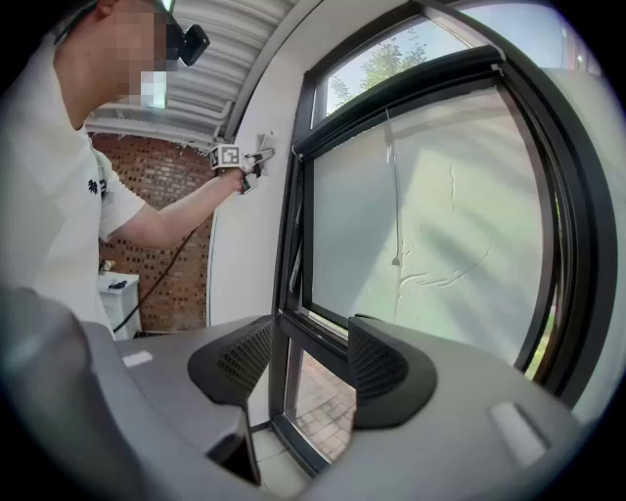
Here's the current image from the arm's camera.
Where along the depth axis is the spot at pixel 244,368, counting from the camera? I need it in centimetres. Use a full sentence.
Relative to the camera, the spot at pixel 244,368 sits at a depth of 6cm.

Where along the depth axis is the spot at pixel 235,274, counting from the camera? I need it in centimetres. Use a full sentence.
Relative to the camera, the spot at pixel 235,274 sits at a depth of 53cm.

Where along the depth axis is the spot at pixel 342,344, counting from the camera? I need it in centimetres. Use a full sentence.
Relative to the camera, the spot at pixel 342,344 sits at a depth of 37cm.

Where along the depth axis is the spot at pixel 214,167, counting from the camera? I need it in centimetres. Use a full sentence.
Relative to the camera, the spot at pixel 214,167 sits at a depth of 35cm.

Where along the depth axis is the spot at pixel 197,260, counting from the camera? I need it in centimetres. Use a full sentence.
Relative to the camera, the spot at pixel 197,260 sits at a depth of 139cm.

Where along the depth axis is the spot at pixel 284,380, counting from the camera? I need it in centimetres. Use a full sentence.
Relative to the camera, the spot at pixel 284,380 sits at a depth of 63cm.

